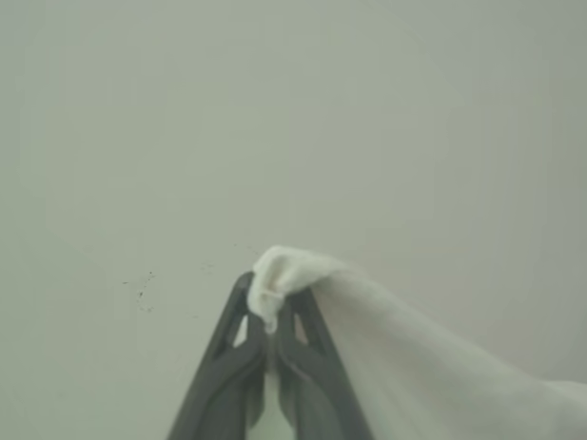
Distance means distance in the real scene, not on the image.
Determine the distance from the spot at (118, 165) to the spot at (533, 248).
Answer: 41.3 cm
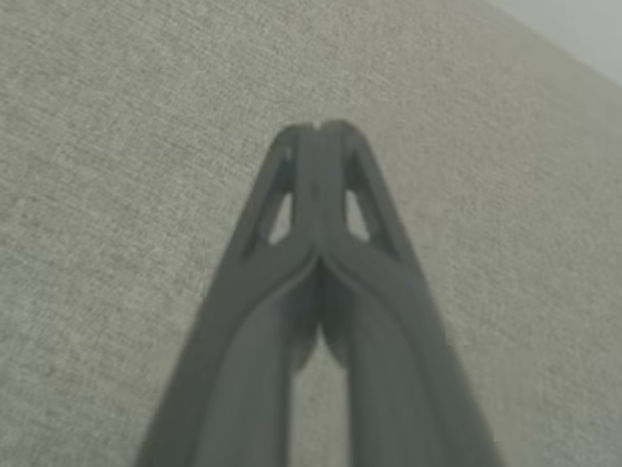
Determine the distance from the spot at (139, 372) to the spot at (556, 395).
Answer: 15.0 cm
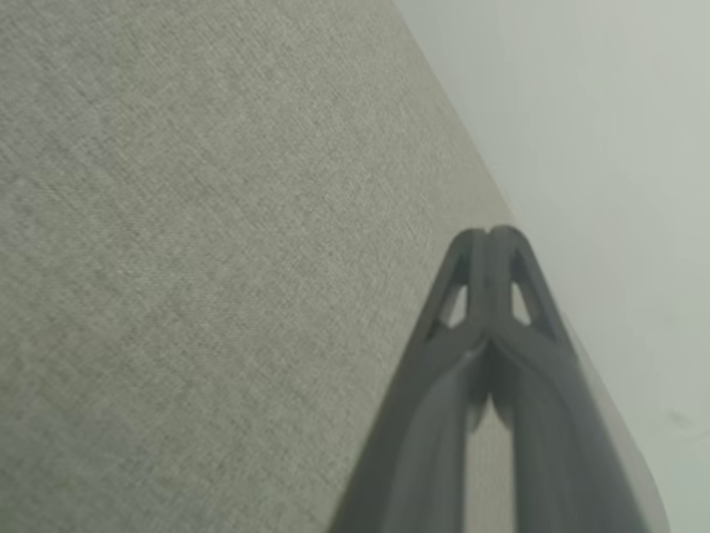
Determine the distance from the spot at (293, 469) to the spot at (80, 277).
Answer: 9.3 cm
